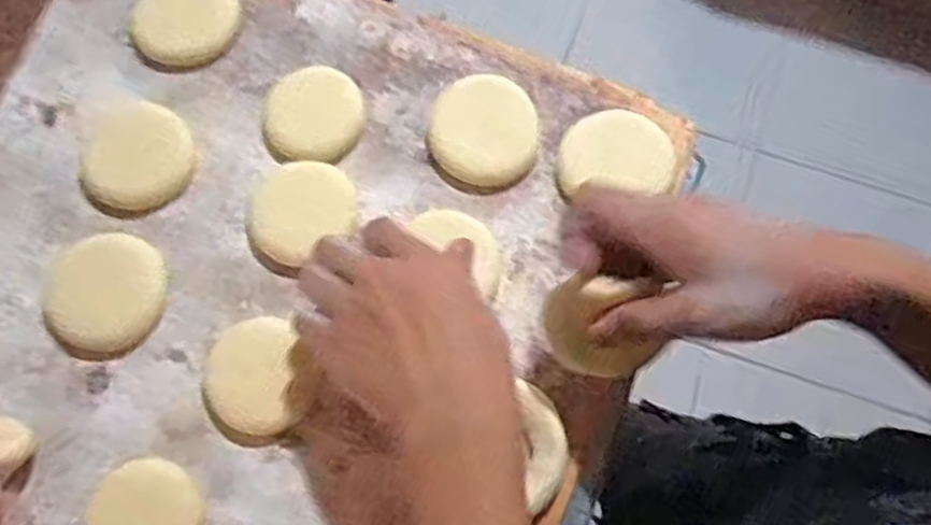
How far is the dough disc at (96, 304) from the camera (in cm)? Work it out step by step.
Opposite edges: (105, 232), (105, 360)
True span: about 7.4 cm
Span in the image = 360 - 232 = 128 px
Focal length: about 810 px
Depth = focal length * true span / span in the image = 810 * 7.4 / 128 = 46.8 cm
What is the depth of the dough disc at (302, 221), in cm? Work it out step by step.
Opposite edges: (247, 216), (358, 216)
True span: about 6.6 cm
Span in the image = 358 - 247 = 111 px
Depth = focal length * true span / span in the image = 810 * 6.6 / 111 = 48.2 cm
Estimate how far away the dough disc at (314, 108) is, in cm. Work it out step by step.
Opposite edges: (262, 115), (366, 115)
True span: about 6.4 cm
Span in the image = 366 - 262 = 104 px
Depth = focal length * true span / span in the image = 810 * 6.4 / 104 = 49.8 cm
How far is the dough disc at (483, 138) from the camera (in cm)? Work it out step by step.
Opposite edges: (483, 73), (483, 189)
True span: about 7.1 cm
Span in the image = 189 - 73 = 116 px
Depth = focal length * true span / span in the image = 810 * 7.1 / 116 = 49.6 cm
